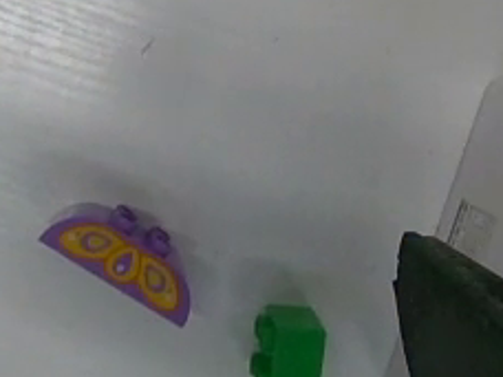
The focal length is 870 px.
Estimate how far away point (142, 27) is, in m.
0.344
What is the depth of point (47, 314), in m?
0.354
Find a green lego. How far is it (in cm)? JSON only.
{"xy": [287, 362], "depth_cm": 32.9}
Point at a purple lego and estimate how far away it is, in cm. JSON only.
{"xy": [115, 243], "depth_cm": 32.1}
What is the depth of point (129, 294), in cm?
32.3
